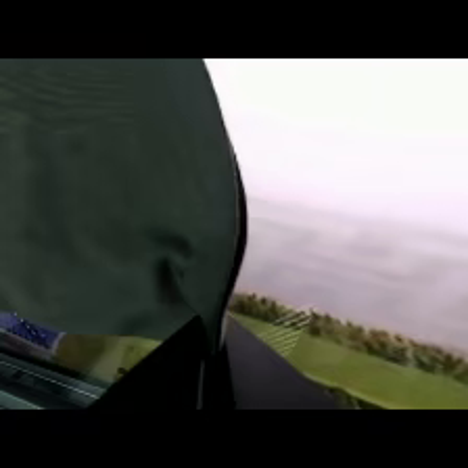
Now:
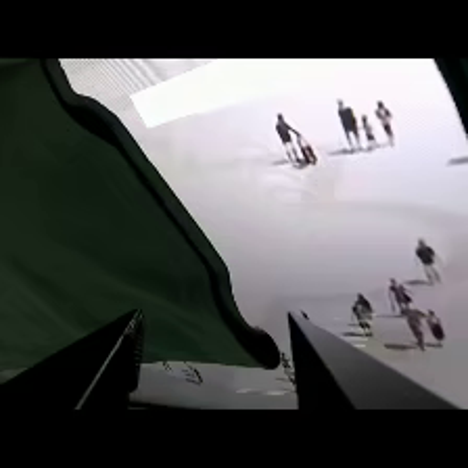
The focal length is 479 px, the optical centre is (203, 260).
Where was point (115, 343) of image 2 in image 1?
on the gripper
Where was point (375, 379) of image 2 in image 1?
on the gripper
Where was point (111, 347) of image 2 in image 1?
on the gripper
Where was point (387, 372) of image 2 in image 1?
on the gripper
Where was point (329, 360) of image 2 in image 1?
on the gripper
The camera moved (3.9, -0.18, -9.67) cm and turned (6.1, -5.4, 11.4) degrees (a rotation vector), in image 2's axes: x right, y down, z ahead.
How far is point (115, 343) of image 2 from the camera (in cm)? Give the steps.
Match in image 1: it moves with the camera, so can't triangulate
Depth ≈ 13.2 cm
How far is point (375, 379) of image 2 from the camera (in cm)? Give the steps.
Match in image 1: it moves with the camera, so can't triangulate
Depth ≈ 11.3 cm
